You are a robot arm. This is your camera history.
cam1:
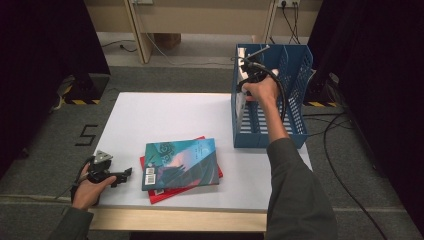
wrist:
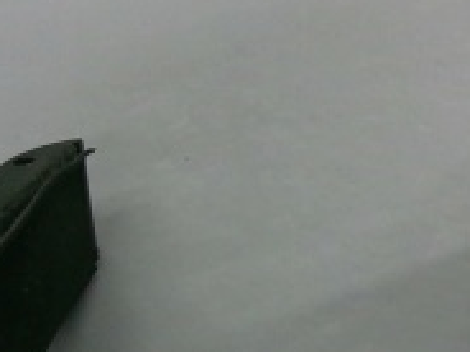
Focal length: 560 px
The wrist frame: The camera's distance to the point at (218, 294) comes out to 9.9cm.
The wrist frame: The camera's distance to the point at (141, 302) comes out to 10.0cm.
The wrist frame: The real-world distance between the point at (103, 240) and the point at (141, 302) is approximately 1.4cm.
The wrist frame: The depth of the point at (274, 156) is 10.8cm.
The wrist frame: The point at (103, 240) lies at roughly 10.5cm from the camera.
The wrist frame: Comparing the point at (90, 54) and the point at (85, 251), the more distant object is the point at (90, 54).
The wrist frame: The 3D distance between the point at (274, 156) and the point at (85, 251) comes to 3.8cm.
